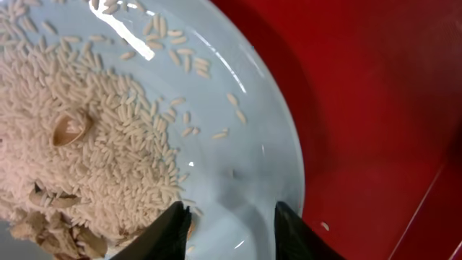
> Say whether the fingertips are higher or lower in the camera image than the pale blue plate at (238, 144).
lower
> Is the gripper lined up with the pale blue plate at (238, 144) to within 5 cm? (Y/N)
Y
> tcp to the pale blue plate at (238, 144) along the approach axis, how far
roughly 1.8 cm
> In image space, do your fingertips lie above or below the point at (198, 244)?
above
